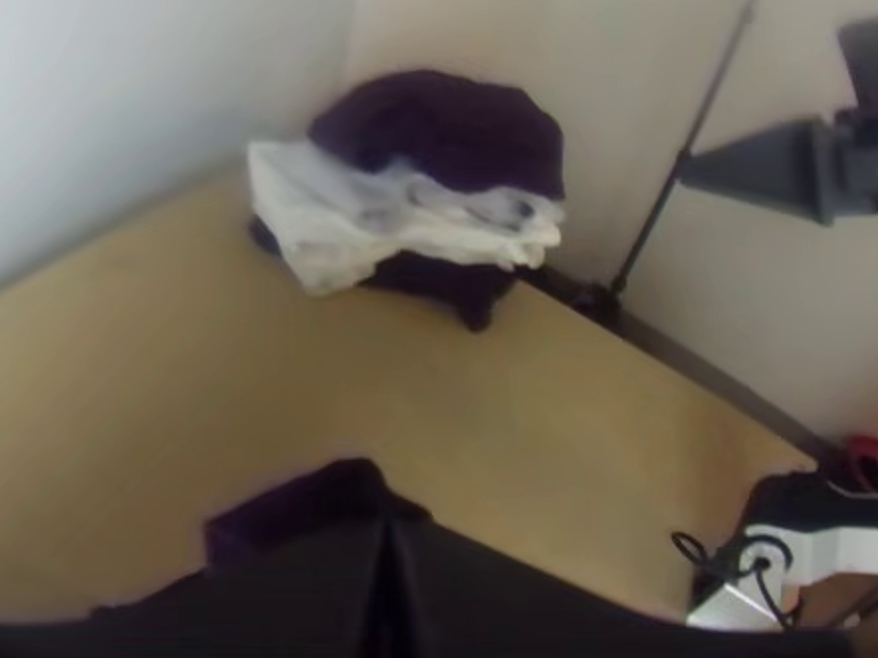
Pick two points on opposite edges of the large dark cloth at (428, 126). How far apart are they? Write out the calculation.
Real span ≈ 22.1 cm
Opposite edges: (331, 106), (562, 155)
Apparent span = √((562 - 331)² + (155 - 106)²) = 236 px
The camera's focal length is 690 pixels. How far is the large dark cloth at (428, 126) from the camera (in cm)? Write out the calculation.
Depth = focal length · real span / apparent span = 690 · 22.1 / 236 = 64.6 cm
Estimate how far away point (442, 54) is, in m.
1.30
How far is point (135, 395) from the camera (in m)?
0.53
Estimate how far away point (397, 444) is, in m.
0.55
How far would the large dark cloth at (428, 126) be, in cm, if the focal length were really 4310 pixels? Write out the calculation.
Depth = focal length · real span / apparent span = 4310 · 22.1 / 236 = 403.6 cm
